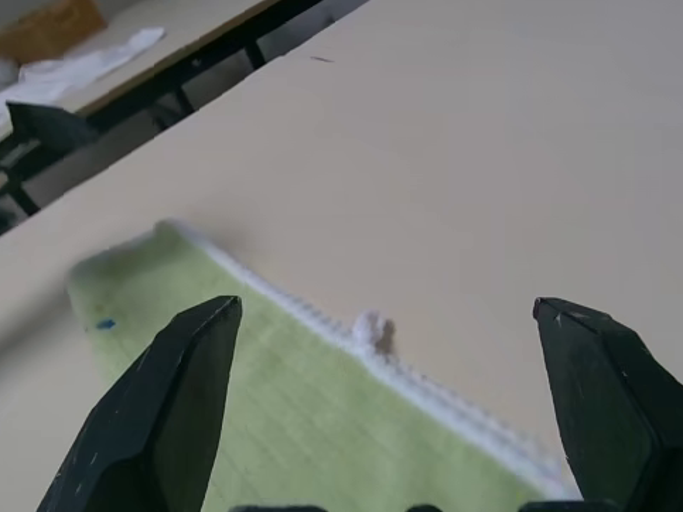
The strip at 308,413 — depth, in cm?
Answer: Roughly 26.6 cm.
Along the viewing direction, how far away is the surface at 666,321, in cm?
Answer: Roughly 25.0 cm.
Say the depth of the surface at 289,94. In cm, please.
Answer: Roughly 66.5 cm.
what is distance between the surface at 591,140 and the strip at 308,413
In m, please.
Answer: Roughly 0.267 m.
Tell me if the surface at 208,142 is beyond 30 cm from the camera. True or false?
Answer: True.
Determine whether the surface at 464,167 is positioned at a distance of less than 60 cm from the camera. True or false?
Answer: True.
